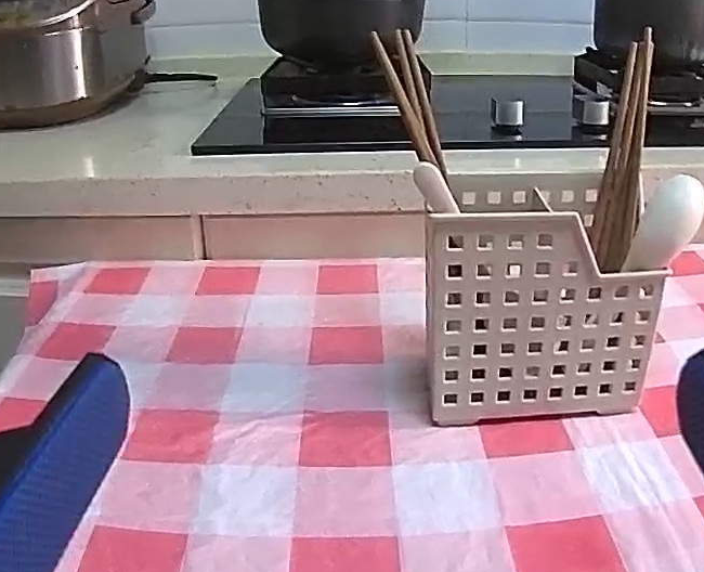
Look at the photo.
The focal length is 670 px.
Input: From where this photo was taken, how far away is the white handle at (438, 189)? I need it in m.
Output: 0.402 m
Input: Give me the range from the camera to the caddy at (540, 316). I need it in m.
Output: 0.386 m
Input: Along the optical axis, what's the offset from pixel (67, 79) to pixel (557, 93)? I need it in m.
Output: 0.122 m
Input: does the camera sit more than 0.7 m from pixel (23, 419)
(yes/no)
Output: No
Input: What is the distance between pixel (407, 7) and the caddy at (540, 316), measured point to point? I need it in m.
Output: 0.559 m
Input: What distance separates pixel (28, 271) from the camera? I need it in m.
Output: 0.681 m
